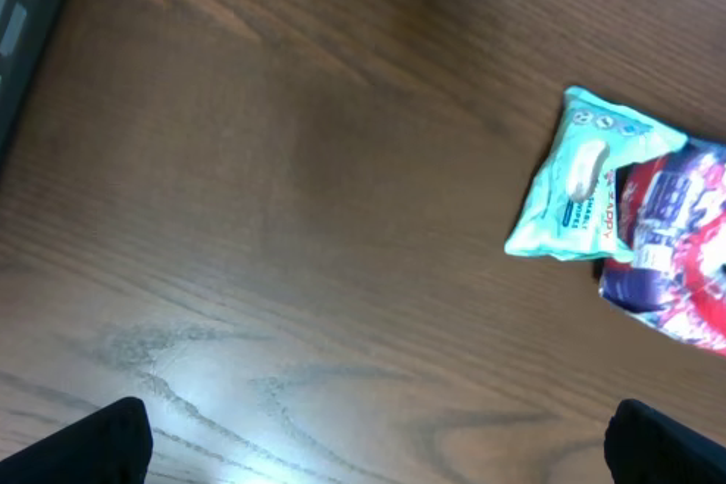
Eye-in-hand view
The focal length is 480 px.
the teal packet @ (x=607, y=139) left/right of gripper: right
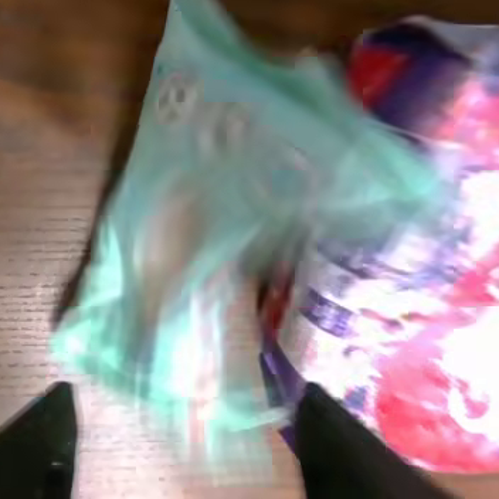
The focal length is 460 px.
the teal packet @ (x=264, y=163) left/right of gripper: right
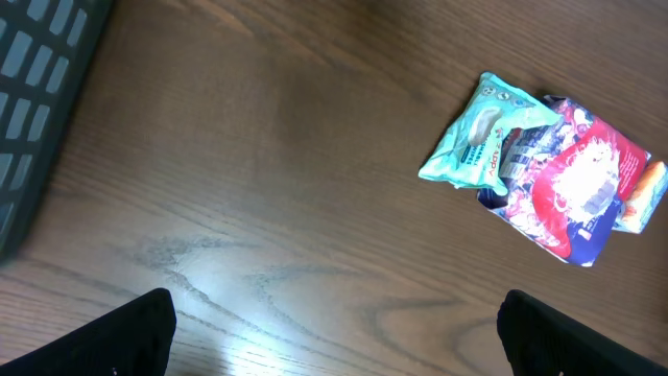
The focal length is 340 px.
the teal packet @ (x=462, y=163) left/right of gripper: right
